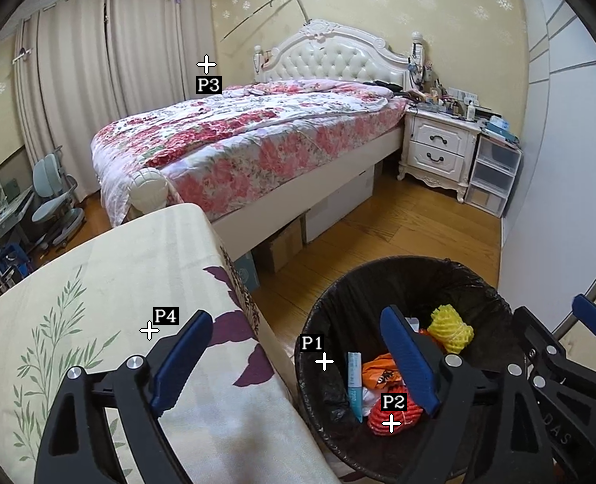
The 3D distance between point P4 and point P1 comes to 17.5 centimetres.
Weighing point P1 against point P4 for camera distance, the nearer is point P4.
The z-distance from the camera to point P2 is 20.1 centimetres.
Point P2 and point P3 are 351.4 centimetres apart.
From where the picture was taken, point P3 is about 234.4 centimetres away.
